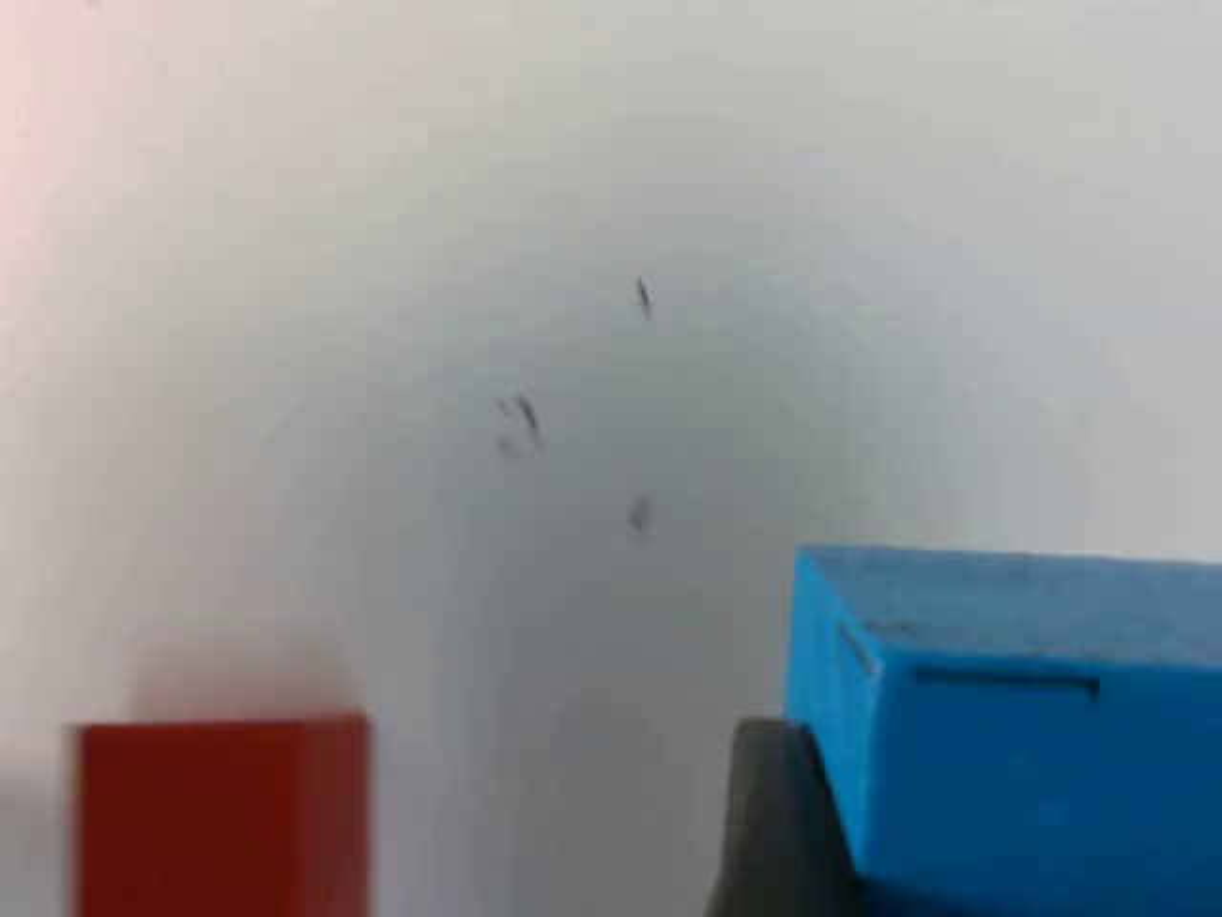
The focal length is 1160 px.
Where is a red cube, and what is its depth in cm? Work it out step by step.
Location: (205, 820)
Opposite edges: (77, 815), (367, 815)
Span in the image = 367 - 77 = 290 px
Real span ≈ 6.4 cm
Distance from the camera = focal length · real span / span in the image = 1160 · 6.4 / 290 = 25.6 cm
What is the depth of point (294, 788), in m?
0.24
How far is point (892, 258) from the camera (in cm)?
29.0
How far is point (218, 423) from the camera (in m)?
0.30
